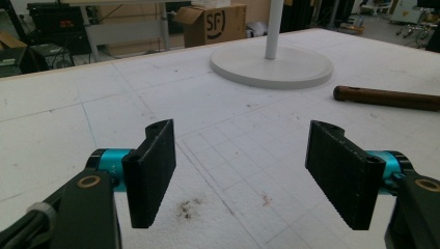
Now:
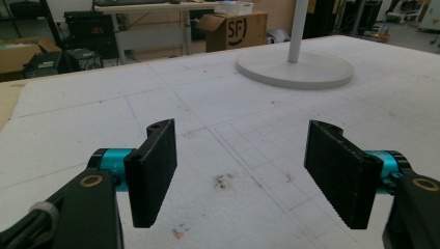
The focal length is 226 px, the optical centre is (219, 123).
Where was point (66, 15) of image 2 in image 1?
[30, 6]
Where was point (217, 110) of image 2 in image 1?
[187, 117]
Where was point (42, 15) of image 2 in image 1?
[2, 6]
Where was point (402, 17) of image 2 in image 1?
[374, 9]
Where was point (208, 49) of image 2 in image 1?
[186, 43]
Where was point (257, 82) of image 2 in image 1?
[233, 82]
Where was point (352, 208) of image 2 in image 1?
on the gripper
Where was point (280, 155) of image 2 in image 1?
[256, 170]
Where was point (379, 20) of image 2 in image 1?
[354, 12]
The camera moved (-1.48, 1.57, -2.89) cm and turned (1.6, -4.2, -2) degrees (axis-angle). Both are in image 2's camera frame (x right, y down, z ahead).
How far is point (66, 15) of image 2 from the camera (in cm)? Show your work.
Same point in image 1: (30, 6)
Lens distortion: small
With the camera's turn undone = (30, 6) rotated by (-1.6, 4.2, 2) degrees = (63, 14)
Disparity in x = 63 - 66 = -3 px, too small to triangulate
Depth by eye ≈ 225.6 cm
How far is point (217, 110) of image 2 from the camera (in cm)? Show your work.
Same point in image 1: (187, 117)
Lens distortion: small
With the camera's turn undone = (187, 117) rotated by (-1.6, 4.2, 2) degrees = (204, 123)
Disparity in x = 204 - 217 = -13 px
Pixels from centre = 204 - 219 = -15 px
Depth = (focal length * move right - pixels from centre * move ahead) / disparity = (226 * (-1.48) - (-15) * (-2.89)) / (-13) = (-334.48 - 43.35) / (-13) = -377.83 / (-13) = 29.1 cm
